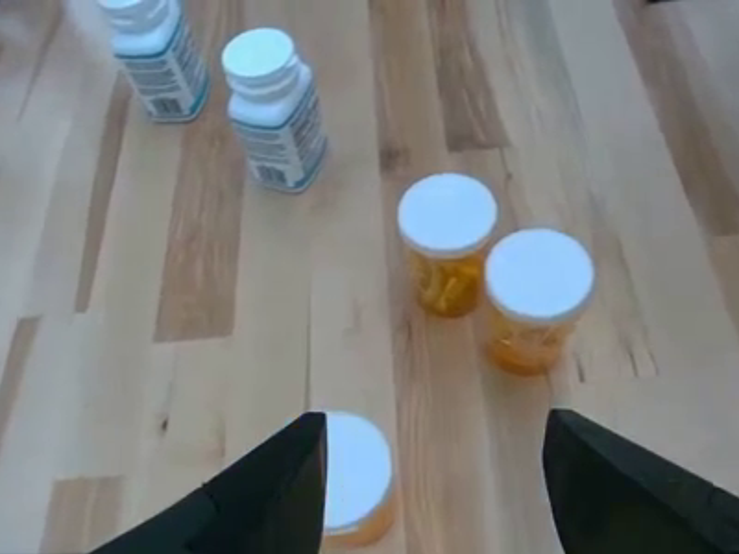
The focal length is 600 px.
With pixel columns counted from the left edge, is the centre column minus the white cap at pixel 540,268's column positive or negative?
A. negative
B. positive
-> A
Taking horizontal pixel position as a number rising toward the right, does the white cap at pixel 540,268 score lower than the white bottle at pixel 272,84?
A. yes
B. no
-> B
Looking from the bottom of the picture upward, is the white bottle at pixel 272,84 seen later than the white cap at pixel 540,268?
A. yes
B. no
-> A
